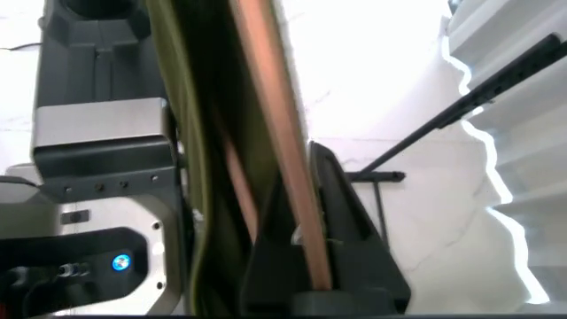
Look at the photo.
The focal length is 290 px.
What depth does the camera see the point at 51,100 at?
approximately 32.8 centimeters
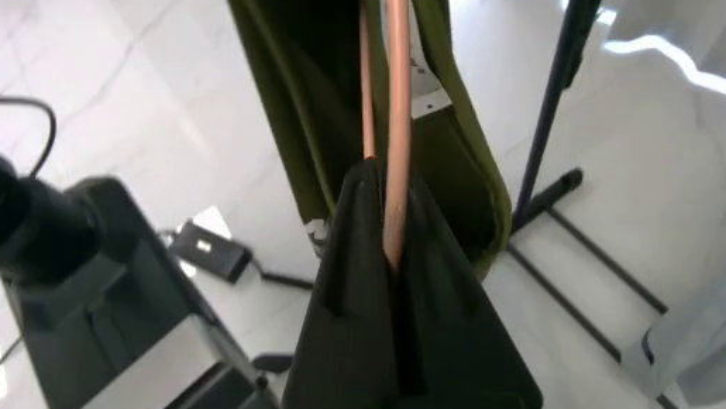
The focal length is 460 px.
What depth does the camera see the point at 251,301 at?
approximately 112.5 centimeters
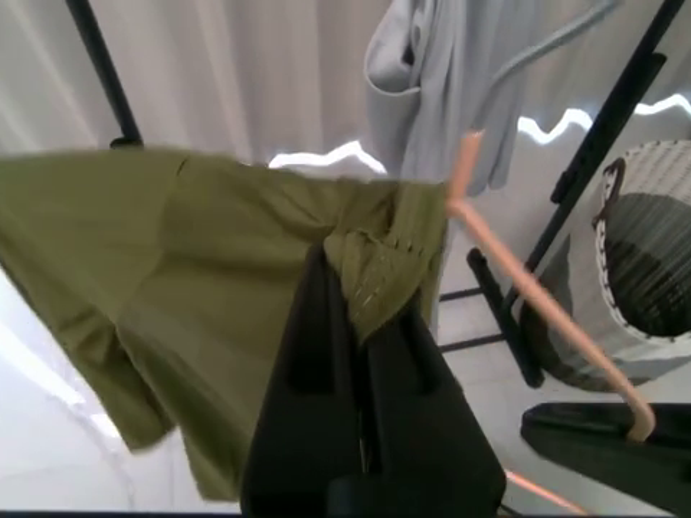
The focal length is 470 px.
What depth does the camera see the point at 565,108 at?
approximately 176.4 centimeters
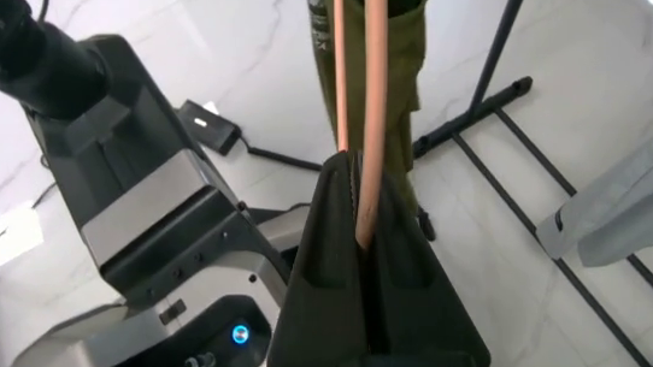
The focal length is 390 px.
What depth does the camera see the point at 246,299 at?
approximately 36.0 centimeters
